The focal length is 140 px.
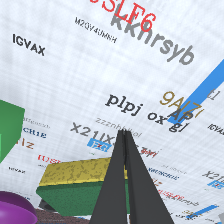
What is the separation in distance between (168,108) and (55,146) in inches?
4.49

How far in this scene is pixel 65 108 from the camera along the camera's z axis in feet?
0.379

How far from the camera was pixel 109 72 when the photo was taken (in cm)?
9.6

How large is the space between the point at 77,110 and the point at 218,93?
107 millimetres

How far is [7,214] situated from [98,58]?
30.3 cm

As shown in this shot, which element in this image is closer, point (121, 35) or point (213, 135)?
point (121, 35)

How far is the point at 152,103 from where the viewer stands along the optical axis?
10.9 centimetres

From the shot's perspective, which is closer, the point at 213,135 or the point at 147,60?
the point at 147,60

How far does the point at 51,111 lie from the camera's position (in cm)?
11.8

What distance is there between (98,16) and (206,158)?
0.159 meters

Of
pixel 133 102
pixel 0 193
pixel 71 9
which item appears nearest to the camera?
pixel 71 9

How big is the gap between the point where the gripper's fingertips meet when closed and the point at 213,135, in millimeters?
83

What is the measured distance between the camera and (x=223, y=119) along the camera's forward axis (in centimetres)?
11.5

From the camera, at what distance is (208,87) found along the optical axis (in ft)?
0.325

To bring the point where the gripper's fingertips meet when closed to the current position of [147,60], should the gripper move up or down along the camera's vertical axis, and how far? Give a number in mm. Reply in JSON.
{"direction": "up", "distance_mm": 52}

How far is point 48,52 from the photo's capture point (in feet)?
0.294

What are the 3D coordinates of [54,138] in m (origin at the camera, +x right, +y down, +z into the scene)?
(-0.056, 0.026, 0.137)

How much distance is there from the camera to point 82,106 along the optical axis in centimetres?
11.3

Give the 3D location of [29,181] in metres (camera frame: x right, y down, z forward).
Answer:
(-0.110, 0.093, 0.189)

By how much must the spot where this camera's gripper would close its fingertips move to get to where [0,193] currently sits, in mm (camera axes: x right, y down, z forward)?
(-159, 91, 81)

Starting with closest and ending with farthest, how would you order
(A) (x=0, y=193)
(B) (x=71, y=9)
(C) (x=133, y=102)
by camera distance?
(B) (x=71, y=9), (C) (x=133, y=102), (A) (x=0, y=193)

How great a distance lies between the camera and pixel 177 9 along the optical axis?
74 millimetres

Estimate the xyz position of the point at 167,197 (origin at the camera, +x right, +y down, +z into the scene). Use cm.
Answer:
(7.8, 12.0, 19.9)

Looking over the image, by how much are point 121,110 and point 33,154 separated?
0.112 meters

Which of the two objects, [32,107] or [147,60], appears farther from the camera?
[32,107]

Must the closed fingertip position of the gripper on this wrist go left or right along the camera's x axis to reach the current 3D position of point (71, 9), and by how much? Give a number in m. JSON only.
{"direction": "left", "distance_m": 0.030}
